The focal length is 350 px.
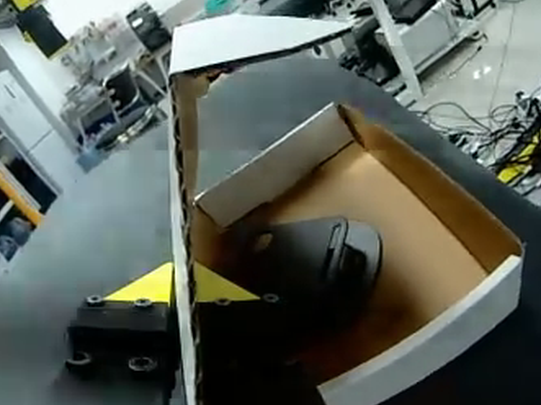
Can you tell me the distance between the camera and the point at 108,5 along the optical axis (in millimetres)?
3891

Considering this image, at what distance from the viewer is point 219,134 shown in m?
0.466

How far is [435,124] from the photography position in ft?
4.558

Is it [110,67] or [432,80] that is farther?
[110,67]

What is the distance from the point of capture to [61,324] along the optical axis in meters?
0.300

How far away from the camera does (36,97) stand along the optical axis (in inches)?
147.95

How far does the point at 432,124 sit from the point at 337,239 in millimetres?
1449

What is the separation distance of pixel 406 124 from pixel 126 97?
61.42 inches

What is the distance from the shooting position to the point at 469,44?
1.602 m

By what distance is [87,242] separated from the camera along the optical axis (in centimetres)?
42.8

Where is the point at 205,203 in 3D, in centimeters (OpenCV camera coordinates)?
(-5.2, 0.1, 27.3)

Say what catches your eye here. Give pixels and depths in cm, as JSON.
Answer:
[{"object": "dark phone stand", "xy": [321, 260], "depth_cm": 17.8}]

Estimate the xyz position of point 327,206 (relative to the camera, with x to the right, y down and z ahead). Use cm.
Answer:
(4.1, 0.4, 24.3)

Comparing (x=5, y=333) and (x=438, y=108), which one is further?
(x=438, y=108)

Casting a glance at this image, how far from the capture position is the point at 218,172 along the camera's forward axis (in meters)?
0.379

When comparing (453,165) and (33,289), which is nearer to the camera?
(453,165)

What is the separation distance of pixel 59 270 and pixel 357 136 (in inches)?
16.05

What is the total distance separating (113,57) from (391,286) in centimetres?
514.9
